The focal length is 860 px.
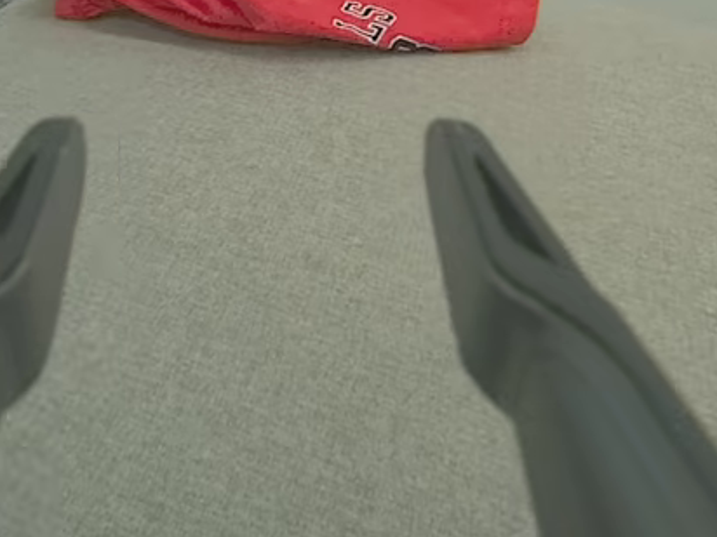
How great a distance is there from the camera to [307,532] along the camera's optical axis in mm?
221

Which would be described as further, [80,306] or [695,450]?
[80,306]

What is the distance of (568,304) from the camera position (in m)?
0.09

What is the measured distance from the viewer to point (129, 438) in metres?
0.23

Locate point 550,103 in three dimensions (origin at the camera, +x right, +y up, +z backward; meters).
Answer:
(0.084, 0.073, -0.381)

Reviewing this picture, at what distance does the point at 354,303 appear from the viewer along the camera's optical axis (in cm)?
27.2

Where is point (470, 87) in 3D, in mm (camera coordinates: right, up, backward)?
(50, 80, -380)

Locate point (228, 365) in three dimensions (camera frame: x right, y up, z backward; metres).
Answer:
(-0.037, -0.027, -0.247)

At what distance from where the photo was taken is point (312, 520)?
224 mm

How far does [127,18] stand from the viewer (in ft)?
1.25

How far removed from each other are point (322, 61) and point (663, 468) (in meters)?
0.32

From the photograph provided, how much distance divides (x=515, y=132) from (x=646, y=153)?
0.175ft

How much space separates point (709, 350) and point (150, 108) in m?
0.21

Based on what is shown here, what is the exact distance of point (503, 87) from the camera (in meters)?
0.39

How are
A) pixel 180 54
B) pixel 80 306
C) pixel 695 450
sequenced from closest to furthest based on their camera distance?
pixel 695 450 → pixel 80 306 → pixel 180 54

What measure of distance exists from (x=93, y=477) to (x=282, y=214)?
0.11m

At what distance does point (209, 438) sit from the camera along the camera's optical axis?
0.760 feet

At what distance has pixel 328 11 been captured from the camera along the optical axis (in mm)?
368

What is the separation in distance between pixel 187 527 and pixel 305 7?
0.23 meters

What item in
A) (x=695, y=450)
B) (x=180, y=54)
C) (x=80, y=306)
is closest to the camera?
(x=695, y=450)

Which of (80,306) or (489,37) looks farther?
(489,37)
